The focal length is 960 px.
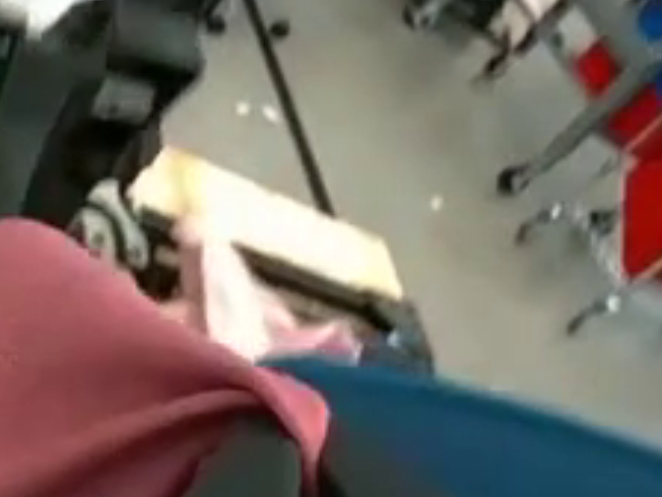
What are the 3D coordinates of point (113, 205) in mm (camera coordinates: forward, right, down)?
(654, -152, -30)

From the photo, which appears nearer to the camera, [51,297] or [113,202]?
[51,297]

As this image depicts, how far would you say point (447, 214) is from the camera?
124.96 inches

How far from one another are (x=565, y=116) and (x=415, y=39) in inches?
30.51

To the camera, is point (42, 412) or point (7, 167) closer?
point (42, 412)

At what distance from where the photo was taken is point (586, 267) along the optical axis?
369.5 centimetres

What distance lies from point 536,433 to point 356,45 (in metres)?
3.463

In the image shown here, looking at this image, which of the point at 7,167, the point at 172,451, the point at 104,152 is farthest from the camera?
the point at 104,152

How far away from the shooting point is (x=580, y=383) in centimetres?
297.4

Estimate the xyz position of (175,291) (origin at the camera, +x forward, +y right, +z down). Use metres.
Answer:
(0.648, -0.108, 0.029)

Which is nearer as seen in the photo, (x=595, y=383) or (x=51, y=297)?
(x=51, y=297)

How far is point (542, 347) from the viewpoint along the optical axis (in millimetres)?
2963

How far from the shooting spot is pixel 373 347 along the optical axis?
0.799m

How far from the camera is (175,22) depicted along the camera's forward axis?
0.290m

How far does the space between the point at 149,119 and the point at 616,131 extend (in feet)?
11.334

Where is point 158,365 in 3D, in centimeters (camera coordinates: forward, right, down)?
(11.3, -2.1, 1.4)

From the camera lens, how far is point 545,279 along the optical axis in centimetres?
334.9

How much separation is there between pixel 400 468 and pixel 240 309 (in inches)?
20.51

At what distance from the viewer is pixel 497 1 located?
461.1 cm

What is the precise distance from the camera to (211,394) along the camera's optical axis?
4.23 inches

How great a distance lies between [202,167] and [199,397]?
0.721 metres

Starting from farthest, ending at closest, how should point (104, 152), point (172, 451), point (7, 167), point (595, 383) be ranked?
point (595, 383), point (104, 152), point (7, 167), point (172, 451)
